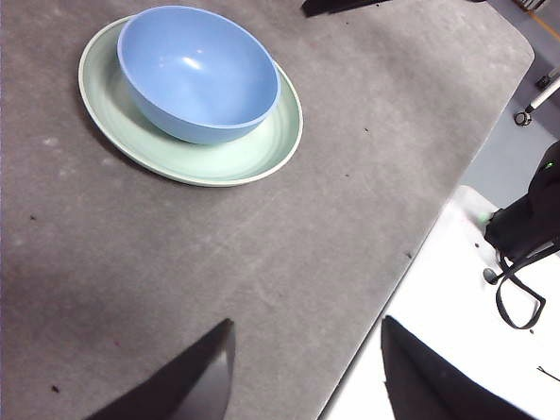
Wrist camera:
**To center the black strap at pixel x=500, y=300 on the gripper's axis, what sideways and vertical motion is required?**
It's 20.0 cm to the right and 16.0 cm down in the gripper's frame.

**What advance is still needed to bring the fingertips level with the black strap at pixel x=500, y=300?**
29.3 cm ahead.

